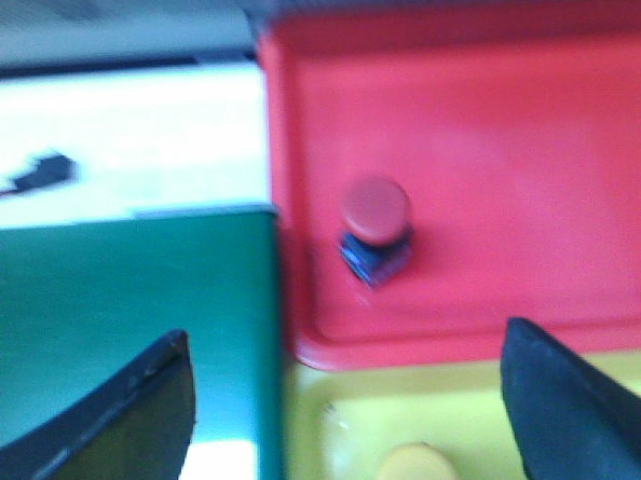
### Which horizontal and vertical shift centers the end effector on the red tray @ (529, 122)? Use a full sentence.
To face the red tray @ (529, 122) head-on, the hand should translate 131 mm to the right and 2 mm up.

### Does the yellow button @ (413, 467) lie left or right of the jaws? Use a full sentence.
To center on the yellow button @ (413, 467), the arm must translate right.

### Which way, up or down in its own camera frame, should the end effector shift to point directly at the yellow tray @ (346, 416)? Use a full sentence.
To point straight at the yellow tray @ (346, 416), the robot's hand shifts in its camera picture down.

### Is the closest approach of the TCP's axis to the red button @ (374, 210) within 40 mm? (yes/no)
Yes

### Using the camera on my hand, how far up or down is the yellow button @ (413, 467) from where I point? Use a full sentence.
For the arm to point straight at the yellow button @ (413, 467), its up/down shift in the gripper's own frame is 111 mm down.

